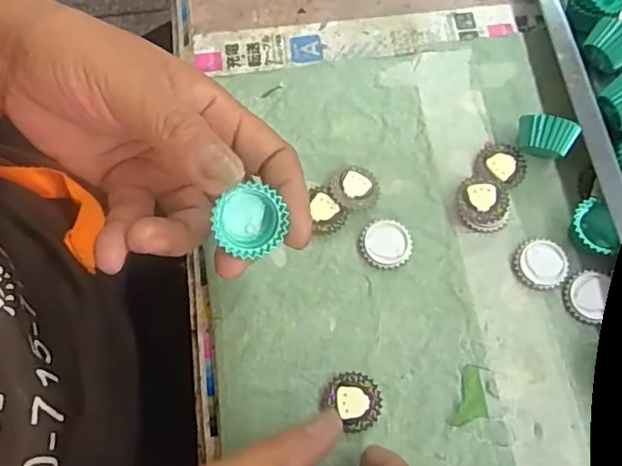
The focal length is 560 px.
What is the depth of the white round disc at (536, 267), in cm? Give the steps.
Edges: (511, 264), (569, 264)
Real span ≈ 3.2 cm
Span in pixels = 569 − 511 = 58 px
Depth = focal length × real span ÷ span in pixels = 560 × 3.2 ÷ 58 = 30.9 cm
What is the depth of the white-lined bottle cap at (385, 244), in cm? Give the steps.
Edges: (357, 244), (412, 244)
Real span ≈ 3.0 cm
Span in pixels = 412 − 357 = 55 px
Depth = focal length × real span ÷ span in pixels = 560 × 3.0 ÷ 55 = 30.5 cm
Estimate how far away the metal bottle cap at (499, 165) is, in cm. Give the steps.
Edges: (477, 154), (525, 173)
Real span ≈ 3.0 cm
Span in pixels = √((525 − 477)² + (173 − 154)²) = 52 px
Depth = focal length × real span ÷ span in pixels = 560 × 3.0 ÷ 52 = 32.3 cm
